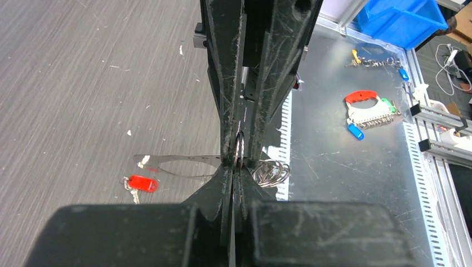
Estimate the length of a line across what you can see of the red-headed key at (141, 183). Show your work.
Physical size ≈ 4.9 cm
Endpoints: (128, 180), (157, 187)
Apparent size = √((157 - 128)² + (187 - 180)²) = 30 px
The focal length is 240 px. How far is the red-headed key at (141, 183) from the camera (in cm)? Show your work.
Distance = focal length × physical size / apparent size = 240 × 4.9 / 30 = 39.2 cm
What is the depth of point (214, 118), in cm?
50.1
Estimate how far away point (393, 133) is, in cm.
63.0
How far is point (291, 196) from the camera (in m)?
0.472
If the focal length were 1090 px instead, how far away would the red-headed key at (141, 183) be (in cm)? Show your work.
Distance = focal length × physical size / apparent size = 1090 × 4.9 / 30 = 178.0 cm
